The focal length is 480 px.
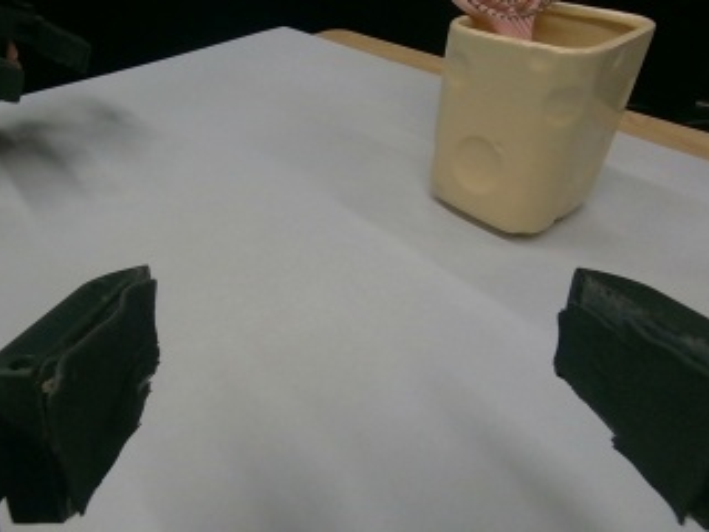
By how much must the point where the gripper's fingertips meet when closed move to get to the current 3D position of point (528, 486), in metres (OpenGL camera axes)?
(0.066, -0.075, -0.071)

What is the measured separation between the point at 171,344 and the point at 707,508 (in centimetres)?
21.1

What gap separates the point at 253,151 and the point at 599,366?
13.24 inches

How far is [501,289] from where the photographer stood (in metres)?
0.264

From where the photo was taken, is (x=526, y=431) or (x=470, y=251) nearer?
(x=526, y=431)

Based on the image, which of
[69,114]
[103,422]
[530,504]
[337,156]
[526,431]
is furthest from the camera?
[69,114]

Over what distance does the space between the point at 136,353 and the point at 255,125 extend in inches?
14.56

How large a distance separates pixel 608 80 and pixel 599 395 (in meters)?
0.208

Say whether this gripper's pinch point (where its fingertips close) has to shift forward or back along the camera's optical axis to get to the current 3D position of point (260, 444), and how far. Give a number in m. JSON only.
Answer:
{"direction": "forward", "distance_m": 0.079}

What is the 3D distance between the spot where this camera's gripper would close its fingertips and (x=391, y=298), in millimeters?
146

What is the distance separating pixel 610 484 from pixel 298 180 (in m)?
0.253

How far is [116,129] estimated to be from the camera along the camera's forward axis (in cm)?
41.0

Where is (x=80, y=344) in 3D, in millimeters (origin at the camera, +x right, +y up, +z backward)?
(-37, -11, -62)

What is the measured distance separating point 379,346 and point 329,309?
35mm

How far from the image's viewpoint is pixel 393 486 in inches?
7.16

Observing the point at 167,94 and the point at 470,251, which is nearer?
the point at 470,251

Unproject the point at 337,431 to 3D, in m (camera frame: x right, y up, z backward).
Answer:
(-0.007, -0.068, -0.198)

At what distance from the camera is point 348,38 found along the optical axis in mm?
646

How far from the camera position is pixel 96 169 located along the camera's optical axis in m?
0.359

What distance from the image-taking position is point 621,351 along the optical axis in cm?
8.1

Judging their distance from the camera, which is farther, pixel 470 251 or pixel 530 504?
pixel 470 251

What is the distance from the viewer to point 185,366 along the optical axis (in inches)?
8.65

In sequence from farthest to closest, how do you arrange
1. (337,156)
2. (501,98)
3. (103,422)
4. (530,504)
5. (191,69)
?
(191,69) → (337,156) → (501,98) → (530,504) → (103,422)

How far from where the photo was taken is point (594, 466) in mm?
191

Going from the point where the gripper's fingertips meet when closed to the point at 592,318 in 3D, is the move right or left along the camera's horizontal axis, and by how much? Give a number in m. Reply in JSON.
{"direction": "right", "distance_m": 0.043}

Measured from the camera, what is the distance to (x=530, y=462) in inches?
7.53

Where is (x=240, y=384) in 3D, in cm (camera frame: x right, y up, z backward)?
(-5.2, -5.4, -21.4)
